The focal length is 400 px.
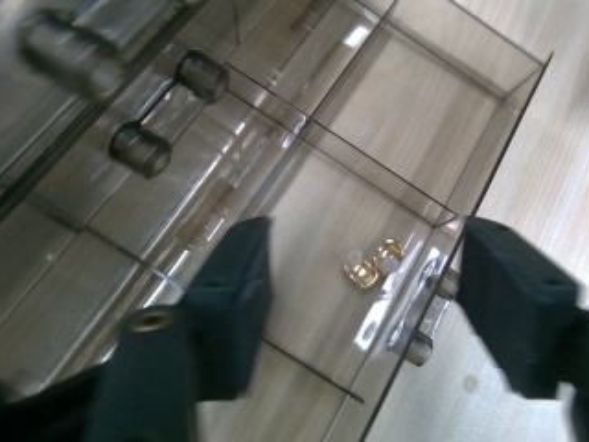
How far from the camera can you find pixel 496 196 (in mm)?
163

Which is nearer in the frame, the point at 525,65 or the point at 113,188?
the point at 113,188

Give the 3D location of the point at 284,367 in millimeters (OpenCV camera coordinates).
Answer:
(-3, 51, 139)

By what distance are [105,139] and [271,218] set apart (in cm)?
6.8

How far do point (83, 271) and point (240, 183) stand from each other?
0.06 metres

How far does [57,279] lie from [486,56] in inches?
7.88

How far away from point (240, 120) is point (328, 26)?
61 millimetres

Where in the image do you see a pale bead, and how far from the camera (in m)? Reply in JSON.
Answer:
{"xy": [385, 262], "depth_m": 0.152}

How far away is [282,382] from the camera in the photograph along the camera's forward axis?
138mm

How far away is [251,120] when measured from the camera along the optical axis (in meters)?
0.16

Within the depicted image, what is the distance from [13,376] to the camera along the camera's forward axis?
5.14 inches

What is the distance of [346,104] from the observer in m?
0.17

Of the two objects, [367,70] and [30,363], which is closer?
[30,363]

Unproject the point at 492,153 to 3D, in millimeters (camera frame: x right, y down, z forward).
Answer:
(87, -30, 168)

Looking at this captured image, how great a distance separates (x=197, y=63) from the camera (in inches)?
4.14

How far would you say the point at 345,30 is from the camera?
0.18 meters

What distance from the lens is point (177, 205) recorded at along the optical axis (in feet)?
0.49

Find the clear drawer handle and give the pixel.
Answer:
(420,350)
